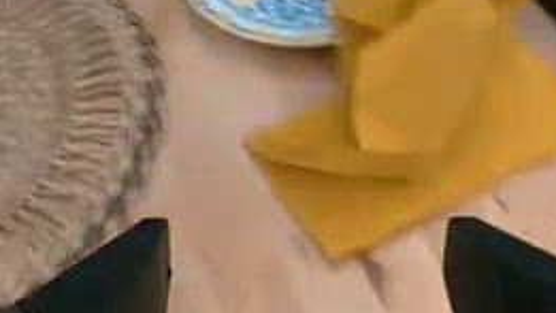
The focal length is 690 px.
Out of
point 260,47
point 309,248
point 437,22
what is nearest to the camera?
point 437,22

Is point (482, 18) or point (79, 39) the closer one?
point (482, 18)

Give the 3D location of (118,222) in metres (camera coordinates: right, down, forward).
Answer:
(-0.101, 0.041, 0.433)

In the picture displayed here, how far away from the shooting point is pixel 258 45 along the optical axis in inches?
20.83

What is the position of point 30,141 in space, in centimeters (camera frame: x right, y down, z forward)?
(-17.3, -1.1, 47.4)

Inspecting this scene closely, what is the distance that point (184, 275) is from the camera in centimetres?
41.2

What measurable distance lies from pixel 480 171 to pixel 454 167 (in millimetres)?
16

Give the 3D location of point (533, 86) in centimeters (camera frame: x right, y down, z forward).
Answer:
(18.1, -5.1, 49.9)

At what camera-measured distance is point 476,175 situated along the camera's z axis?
452 millimetres

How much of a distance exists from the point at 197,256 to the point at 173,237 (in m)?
0.02

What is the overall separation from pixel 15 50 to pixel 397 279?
0.34 metres

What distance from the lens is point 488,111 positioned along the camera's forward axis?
0.48 m

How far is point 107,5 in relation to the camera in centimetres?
55.7

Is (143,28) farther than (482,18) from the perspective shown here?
Yes

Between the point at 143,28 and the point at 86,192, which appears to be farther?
the point at 143,28

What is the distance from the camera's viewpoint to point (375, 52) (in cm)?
38.5

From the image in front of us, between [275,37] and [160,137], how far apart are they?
11.6 cm

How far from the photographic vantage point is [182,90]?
1.648 ft

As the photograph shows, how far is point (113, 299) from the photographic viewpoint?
7.5 cm

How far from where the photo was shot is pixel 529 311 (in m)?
0.08

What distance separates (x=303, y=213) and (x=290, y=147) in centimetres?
5.0

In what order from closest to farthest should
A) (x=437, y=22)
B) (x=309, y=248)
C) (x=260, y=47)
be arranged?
(x=437, y=22)
(x=309, y=248)
(x=260, y=47)

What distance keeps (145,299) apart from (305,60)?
1.449ft
